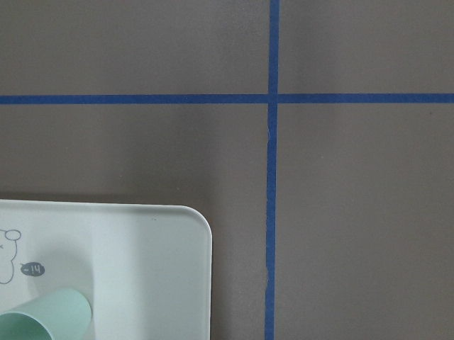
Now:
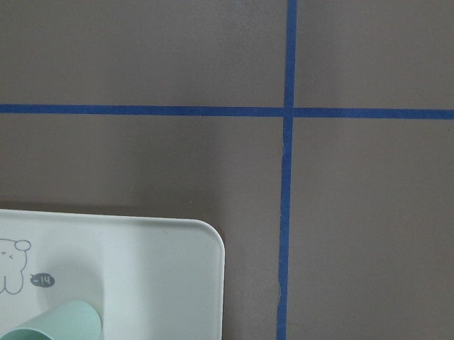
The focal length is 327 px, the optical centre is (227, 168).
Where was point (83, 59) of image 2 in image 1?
[70, 49]
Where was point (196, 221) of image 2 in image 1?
[184, 207]
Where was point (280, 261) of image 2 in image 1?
[267, 245]
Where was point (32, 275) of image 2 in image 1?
[22, 265]
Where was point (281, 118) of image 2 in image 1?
[266, 105]
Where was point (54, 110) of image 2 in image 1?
[43, 101]
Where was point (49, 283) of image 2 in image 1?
[39, 272]
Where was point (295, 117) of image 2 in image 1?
[279, 103]
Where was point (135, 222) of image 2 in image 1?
[124, 210]
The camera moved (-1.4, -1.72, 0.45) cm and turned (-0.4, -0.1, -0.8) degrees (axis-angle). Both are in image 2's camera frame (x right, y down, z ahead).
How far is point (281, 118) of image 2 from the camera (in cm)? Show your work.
In image 1: (266, 105)
Lens distortion: small
Without the rotation = (266, 105) rotated by (0.4, 0.1, 0.8) degrees = (268, 103)
Shift in y = 103 - 118 = -15 px
Pixels from centre = 103 - 168 = -65 px
Depth = (focal length * move down - pixels from centre * move ahead) / shift = (327 * (-1.72) - (-65) * 0.45) / (-15) = (-562.44 - (-29.25)) / (-15) = -533.19 / (-15) = 35.5 cm
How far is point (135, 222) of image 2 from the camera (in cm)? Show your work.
In image 1: (124, 210)
Lens distortion: small
Without the rotation = (124, 210) rotated by (0.4, 0.1, 0.8) degrees = (124, 206)
Shift in y = 206 - 222 = -16 px
Pixels from centre = 206 - 168 = 38 px
Depth = (focal length * move down - pixels from centre * move ahead) / shift = (327 * (-1.72) - 38 * 0.45) / (-16) = (-562.44 - 17.1) / (-16) = -579.54 / (-16) = 36.2 cm
